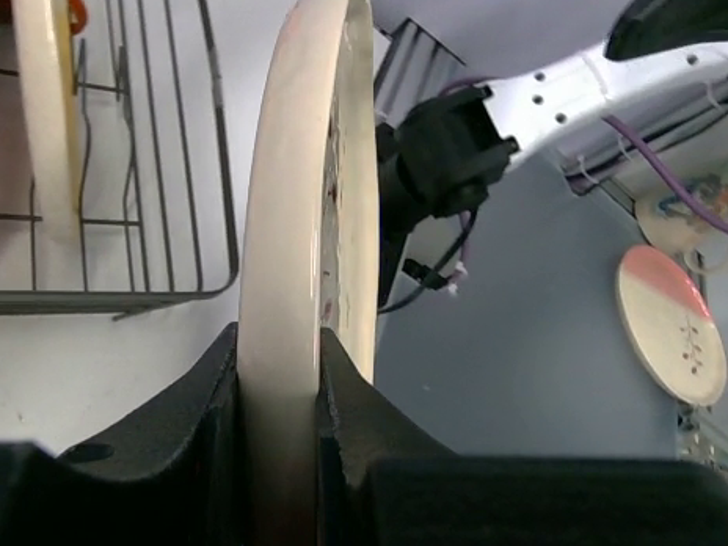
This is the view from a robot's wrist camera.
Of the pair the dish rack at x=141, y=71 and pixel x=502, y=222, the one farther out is pixel x=502, y=222.
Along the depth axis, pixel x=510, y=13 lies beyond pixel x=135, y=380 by 31.3cm.
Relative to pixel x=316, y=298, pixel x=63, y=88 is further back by 13.8cm.
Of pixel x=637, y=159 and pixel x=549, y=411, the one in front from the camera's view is pixel x=549, y=411.
